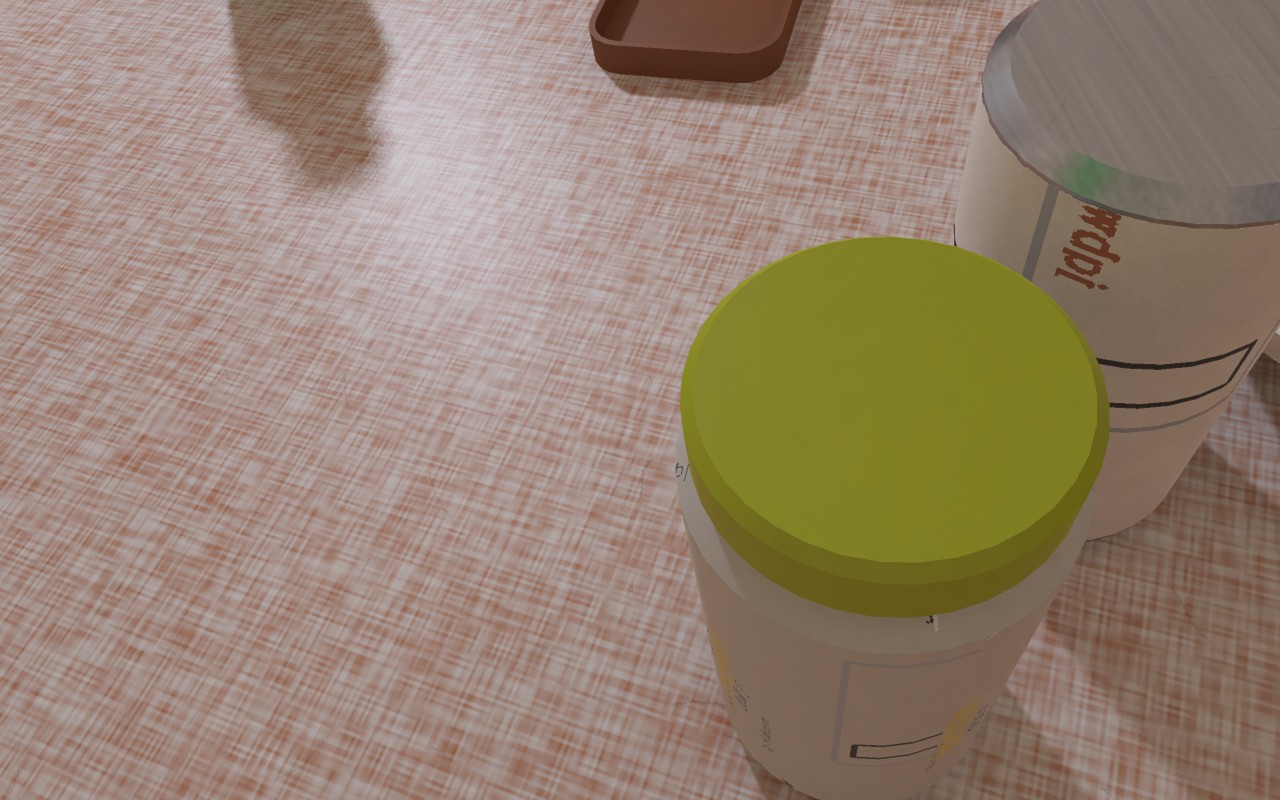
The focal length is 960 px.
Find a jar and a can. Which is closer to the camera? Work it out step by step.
Jar: pixel (881, 501), depth ≈ 12.2 cm
Can: pixel (1138, 208), depth ≈ 15.2 cm
Comparison: 12.2 < 15.2
Closer: jar
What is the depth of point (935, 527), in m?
0.119
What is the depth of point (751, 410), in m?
0.132
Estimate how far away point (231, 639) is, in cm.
26.3
